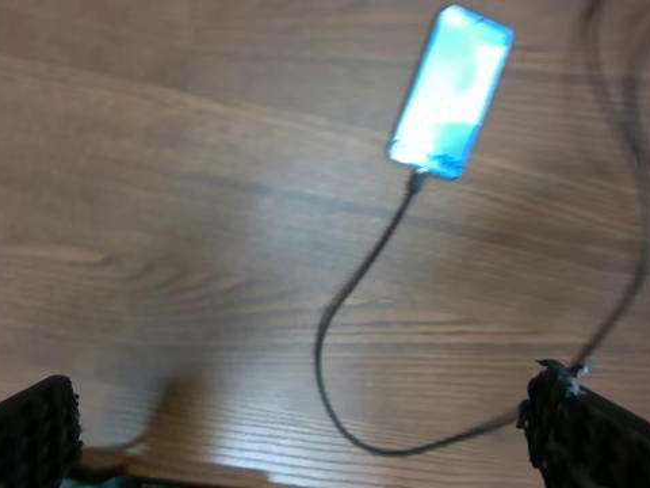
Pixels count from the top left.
Which one is more distant from the lens: the spot at 614,218 or the spot at 87,254? The spot at 614,218.
The spot at 16,377 and the spot at 562,304: which of them is farther from the lens? The spot at 562,304 is the more distant one.
What distance separates the spot at 87,254 from the spot at 614,218 (centimetres)? No need to be exact. Looks like 53 centimetres.
how far behind the spot at 62,260, depth-wise, is the spot at 600,174 (centimetres)? No need to be exact. Close to 9 centimetres.
Find the distance between the spot at 373,224 and the camera. In centimetres, please. No need to be exact. Around 44 centimetres.
Tell me how far it is between the spot at 62,260 and the spot at 16,377. In centimetres, please. No need to be exact. Around 12 centimetres.
Determine the distance from the spot at 373,224 to the spot at 600,174. In centimetres, please. No need to be exact. My estimate is 25 centimetres.
